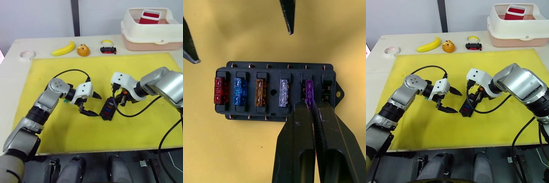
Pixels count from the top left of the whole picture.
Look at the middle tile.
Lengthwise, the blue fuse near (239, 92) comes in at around 22 millimetres.
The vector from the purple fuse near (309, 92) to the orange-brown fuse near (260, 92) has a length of 39 millimetres.
